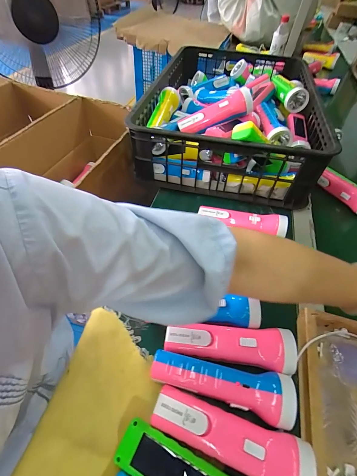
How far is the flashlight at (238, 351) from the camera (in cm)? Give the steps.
Edges: (166, 328), (297, 354)
True size ≈ 17.4 cm
Size in the image = √((297 - 166)² + (354 - 328)²) = 134 px
Focal length ≈ 230 px
Depth = focal length · true size / size in the image = 230 · 17.4 / 134 = 29.9 cm
